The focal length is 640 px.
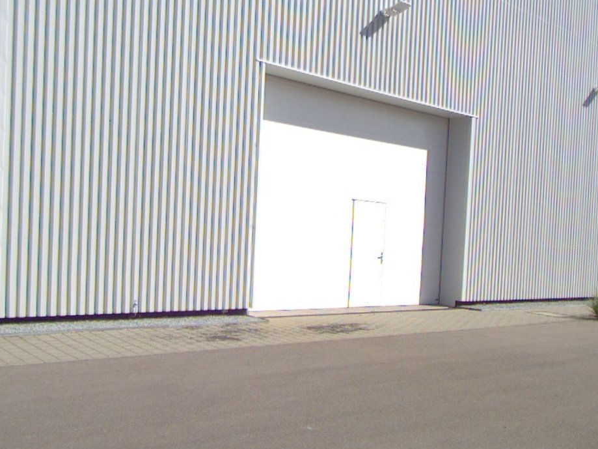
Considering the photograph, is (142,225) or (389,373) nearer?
(389,373)

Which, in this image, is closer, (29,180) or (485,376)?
(485,376)

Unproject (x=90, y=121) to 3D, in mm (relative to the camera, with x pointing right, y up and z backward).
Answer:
(-3117, 1474, -9344)

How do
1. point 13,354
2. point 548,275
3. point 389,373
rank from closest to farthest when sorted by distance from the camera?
point 13,354, point 389,373, point 548,275

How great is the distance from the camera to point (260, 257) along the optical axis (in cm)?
1250

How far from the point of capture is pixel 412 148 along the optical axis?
15.6 meters

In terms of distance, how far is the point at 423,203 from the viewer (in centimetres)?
1588

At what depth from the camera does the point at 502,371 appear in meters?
8.17

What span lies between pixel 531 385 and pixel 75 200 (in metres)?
6.53

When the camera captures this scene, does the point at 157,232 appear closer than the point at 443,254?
Yes

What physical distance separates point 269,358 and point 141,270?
3183mm

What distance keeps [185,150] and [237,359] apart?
411 cm

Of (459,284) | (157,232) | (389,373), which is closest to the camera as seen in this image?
(389,373)

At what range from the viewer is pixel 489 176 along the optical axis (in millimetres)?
16584

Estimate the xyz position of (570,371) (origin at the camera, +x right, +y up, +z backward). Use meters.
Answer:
(3.50, -1.84, -8.64)

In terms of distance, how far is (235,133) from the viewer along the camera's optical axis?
440 inches

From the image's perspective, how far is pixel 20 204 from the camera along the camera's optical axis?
28.3 ft

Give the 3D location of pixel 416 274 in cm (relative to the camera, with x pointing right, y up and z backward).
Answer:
(280, -117, -1578)

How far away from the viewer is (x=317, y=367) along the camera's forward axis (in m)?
7.48

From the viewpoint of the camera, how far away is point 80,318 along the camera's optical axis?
9.16m

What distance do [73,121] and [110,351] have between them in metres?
3.59

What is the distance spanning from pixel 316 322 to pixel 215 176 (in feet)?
9.62

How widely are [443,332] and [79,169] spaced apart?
6369 mm
